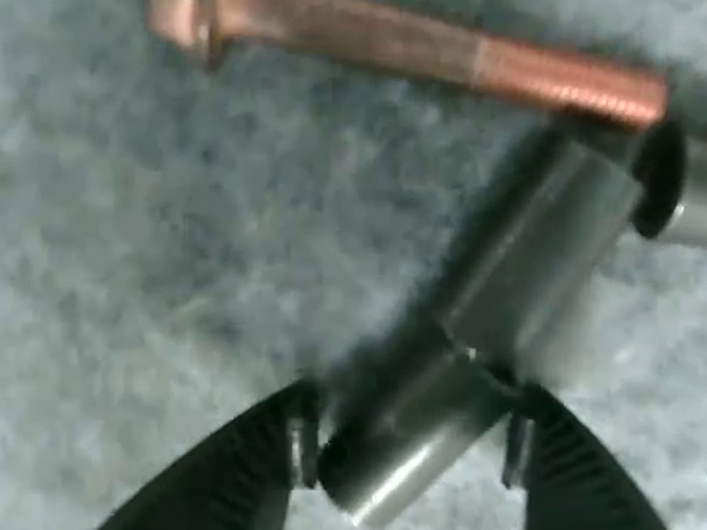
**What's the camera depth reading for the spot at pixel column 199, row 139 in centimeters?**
10.7cm

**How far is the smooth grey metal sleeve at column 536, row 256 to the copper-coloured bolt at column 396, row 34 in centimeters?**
3.9cm

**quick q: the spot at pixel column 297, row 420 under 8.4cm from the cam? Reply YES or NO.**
NO

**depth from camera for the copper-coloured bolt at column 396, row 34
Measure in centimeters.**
9.6cm

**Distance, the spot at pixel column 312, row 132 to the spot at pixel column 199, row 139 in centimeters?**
1.8cm

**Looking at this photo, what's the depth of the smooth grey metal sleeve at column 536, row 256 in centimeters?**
10.3cm

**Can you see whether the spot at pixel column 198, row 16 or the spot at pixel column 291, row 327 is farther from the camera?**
the spot at pixel column 291, row 327

